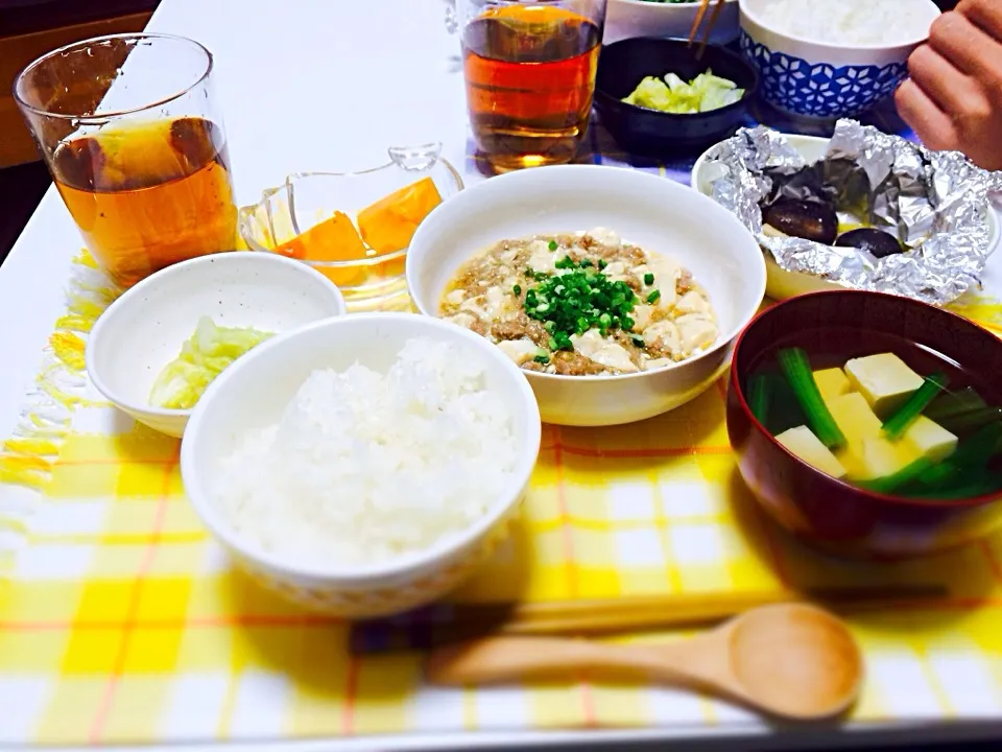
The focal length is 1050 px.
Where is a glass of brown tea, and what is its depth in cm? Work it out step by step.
Pixel: (135, 148)
Edge pixels: (85, 42), (183, 259)
Apparent size = √((183 − 85)² + (259 − 42)²) = 238 px
True size ≈ 10.8 cm
Depth = focal length × true size / apparent size = 1050 × 10.8 / 238 = 47.6 cm
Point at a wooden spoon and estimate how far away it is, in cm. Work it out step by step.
Pixel: (710, 660)
Edge pixels: (428, 660), (860, 663)
Apparent size = √((860 − 428)² + (663 − 660)²) = 432 px
True size ≈ 14.2 cm
Depth = focal length × true size / apparent size = 1050 × 14.2 / 432 = 34.5 cm
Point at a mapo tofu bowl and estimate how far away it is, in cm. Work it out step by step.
Pixel: (594, 284)
Edge pixels: (412, 243), (750, 319)
Apparent size = √((750 − 412)² + (319 − 243)²) = 346 px
True size ≈ 15.7 cm
Depth = focal length × true size / apparent size = 1050 × 15.7 / 346 = 47.6 cm
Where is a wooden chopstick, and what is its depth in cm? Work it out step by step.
Pixel: (611, 614)
Edge pixels: (352, 635), (945, 589)
Apparent size = √((945 − 352)² + (635 − 589)²) = 595 px
True size ≈ 20.4 cm
Depth = focal length × true size / apparent size = 1050 × 20.4 / 595 = 36.0 cm
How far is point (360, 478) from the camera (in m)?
0.355
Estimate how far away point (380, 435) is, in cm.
37.4
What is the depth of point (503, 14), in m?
0.530
